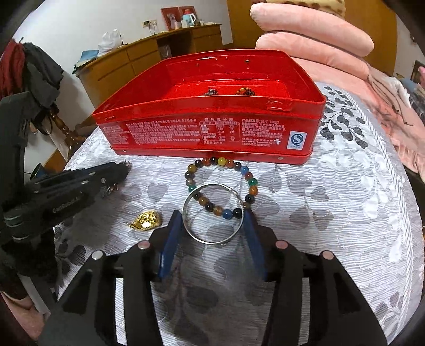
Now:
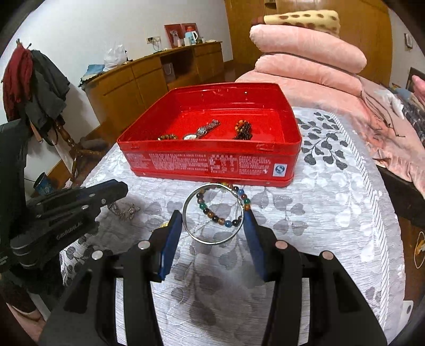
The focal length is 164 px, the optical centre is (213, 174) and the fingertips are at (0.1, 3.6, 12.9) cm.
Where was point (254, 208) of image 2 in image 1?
[263, 192]
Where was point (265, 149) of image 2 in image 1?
[279, 109]
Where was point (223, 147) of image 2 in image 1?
[220, 106]
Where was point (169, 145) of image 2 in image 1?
[148, 109]
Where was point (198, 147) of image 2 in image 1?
[185, 109]
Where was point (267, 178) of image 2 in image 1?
[280, 151]
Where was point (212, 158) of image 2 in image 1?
[205, 123]
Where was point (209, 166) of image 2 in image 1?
[201, 135]
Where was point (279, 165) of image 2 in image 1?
[296, 134]
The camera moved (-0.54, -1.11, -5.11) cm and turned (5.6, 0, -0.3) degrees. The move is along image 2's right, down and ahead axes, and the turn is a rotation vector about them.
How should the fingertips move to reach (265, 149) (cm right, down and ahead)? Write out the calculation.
Same point in image 1: (279, 109)
Lens distortion: too large to triangulate
Depth by eye ≈ 16.0 cm
Right of the camera ≈ 5.4 cm
Down from the camera ≈ -2.5 cm
From the fingertips = (right, down, depth) - fingertips = (5.4, -2.5, 16.0) - (0.1, 3.6, 12.9) = (5.3, -6.1, 3.1) cm
Would closing now pinch that exact spot? no
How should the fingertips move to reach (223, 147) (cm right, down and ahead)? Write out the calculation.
Same point in image 1: (220, 106)
Lens distortion: too large to triangulate
Depth by eye ≈ 17.0 cm
Right of the camera = (x - centre x) * depth / focal length = (223 - 213) * 17.0 / 164 = 1.0 cm
Down from the camera = (y - centre y) * depth / focal length = (147 - 174) * 17.0 / 164 = -2.8 cm
From the fingertips = (right, down, depth) - fingertips = (1.0, -2.8, 17.0) - (0.1, 3.6, 12.9) = (0.9, -6.4, 4.1) cm
Would closing now pinch that exact spot? no
